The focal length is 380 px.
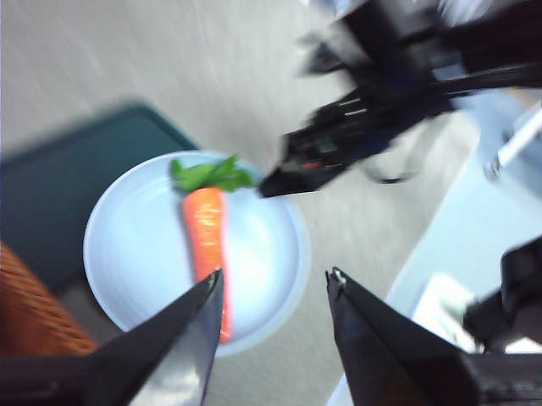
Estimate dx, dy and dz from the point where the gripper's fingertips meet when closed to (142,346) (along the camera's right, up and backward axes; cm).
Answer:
(-2.8, -0.3, 5.1)

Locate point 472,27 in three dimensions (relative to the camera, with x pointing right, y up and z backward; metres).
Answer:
(0.136, 0.123, -0.270)

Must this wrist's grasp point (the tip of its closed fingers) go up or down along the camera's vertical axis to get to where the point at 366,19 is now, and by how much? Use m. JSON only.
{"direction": "up", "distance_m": 0.159}

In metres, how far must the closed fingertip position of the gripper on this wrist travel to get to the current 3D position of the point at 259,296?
0.297

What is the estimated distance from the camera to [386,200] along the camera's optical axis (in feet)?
1.980

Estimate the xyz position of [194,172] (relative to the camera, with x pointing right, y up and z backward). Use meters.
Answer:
(-0.093, 0.035, -0.430)

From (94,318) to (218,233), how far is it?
137mm

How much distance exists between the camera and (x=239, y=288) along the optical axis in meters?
0.414

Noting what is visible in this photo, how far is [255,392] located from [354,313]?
307 millimetres

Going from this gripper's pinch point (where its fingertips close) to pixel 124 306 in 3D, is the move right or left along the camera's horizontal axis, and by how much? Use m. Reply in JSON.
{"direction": "left", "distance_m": 0.133}

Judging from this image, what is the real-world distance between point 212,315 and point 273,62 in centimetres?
68.6

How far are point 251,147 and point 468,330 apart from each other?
0.381 m

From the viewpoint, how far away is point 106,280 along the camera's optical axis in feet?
1.118

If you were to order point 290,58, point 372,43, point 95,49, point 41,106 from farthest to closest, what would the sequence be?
point 290,58
point 95,49
point 41,106
point 372,43

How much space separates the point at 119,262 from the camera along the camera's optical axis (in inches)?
14.32

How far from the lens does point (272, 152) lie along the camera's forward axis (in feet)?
1.899

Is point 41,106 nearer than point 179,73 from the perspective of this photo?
Yes

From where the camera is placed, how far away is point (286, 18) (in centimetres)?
84.8

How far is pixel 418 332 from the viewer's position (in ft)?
0.285

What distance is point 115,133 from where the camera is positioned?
49.1cm

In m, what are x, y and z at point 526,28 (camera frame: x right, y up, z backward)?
(0.162, 0.114, -0.249)

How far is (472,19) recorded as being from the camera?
0.894 ft

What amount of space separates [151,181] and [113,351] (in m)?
0.369

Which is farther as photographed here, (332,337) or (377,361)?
(332,337)

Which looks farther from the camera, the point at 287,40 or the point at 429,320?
the point at 287,40

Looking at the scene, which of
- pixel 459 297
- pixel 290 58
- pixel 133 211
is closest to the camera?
pixel 133 211

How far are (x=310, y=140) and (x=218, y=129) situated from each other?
0.251 meters
